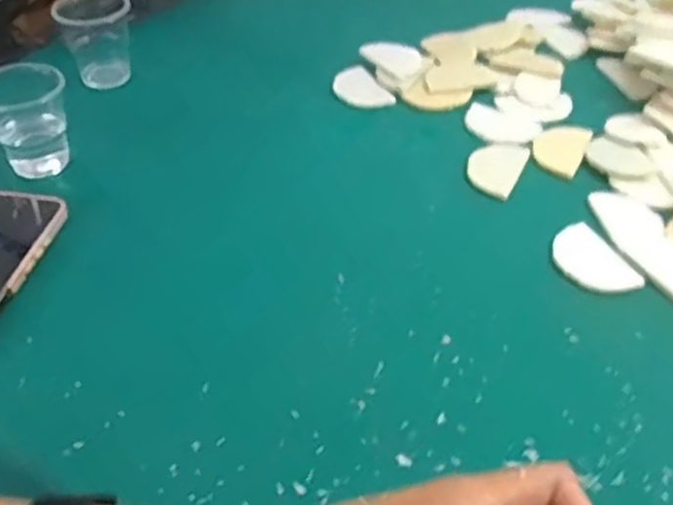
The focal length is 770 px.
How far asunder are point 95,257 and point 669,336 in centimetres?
40.7

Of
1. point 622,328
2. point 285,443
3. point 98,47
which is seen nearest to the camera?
point 285,443

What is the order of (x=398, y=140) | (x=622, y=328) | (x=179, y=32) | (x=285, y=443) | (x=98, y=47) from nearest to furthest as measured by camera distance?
(x=285, y=443), (x=622, y=328), (x=398, y=140), (x=98, y=47), (x=179, y=32)

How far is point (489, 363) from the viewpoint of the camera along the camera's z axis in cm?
48.4

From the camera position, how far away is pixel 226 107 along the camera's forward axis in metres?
0.732

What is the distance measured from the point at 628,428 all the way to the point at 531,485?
20.6cm

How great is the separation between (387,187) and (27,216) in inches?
10.81

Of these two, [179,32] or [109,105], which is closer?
[109,105]

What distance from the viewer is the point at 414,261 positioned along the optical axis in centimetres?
55.4

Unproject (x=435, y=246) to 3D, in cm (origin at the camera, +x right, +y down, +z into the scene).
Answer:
(7.3, -0.5, 56.6)

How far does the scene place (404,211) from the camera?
59.8cm

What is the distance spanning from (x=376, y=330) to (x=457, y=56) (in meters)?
0.356

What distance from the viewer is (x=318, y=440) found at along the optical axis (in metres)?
0.440

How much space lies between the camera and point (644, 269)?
0.542 meters

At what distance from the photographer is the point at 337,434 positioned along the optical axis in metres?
0.442

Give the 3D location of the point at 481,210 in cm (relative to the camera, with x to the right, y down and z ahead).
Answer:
(11.2, -3.3, 59.4)

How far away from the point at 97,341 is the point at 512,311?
0.894 feet

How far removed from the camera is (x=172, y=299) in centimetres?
54.6

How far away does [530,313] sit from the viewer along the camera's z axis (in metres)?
0.513

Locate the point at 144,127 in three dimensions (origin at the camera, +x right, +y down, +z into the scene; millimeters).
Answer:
(-177, -115, 708)

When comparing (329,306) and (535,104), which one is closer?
(329,306)

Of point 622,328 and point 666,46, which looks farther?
point 666,46

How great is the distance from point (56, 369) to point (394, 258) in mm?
240
